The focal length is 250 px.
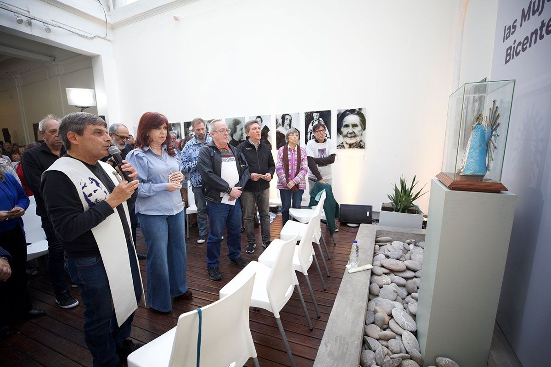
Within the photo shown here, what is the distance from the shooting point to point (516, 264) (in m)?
1.84

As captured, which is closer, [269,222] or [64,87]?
[269,222]

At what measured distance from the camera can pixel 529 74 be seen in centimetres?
174

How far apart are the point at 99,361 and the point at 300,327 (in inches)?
60.4

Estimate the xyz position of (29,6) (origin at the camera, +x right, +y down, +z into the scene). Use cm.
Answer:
(-579, -418, 594)

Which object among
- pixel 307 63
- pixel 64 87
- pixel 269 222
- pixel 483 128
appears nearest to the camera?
pixel 483 128

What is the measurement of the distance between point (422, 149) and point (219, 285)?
4249 millimetres

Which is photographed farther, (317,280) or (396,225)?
(396,225)

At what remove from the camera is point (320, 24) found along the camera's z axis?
16.7 feet

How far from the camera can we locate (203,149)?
9.75 ft

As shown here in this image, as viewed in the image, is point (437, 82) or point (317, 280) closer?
point (317, 280)

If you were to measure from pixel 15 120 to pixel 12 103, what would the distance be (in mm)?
701

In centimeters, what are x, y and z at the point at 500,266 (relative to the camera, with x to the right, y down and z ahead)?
(136, 50, 153)

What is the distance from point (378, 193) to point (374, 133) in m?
1.22

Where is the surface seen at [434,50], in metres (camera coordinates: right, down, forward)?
(2.79, -2.33, 4.42)

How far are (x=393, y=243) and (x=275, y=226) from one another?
2176mm

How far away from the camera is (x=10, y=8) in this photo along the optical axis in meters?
5.69

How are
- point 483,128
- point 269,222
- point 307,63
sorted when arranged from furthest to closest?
point 307,63 > point 269,222 > point 483,128

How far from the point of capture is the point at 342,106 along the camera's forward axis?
5.17 metres

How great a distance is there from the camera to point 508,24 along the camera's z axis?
81.3 inches

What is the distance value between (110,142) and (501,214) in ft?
8.01

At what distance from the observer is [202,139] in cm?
423

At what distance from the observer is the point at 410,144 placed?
479 cm
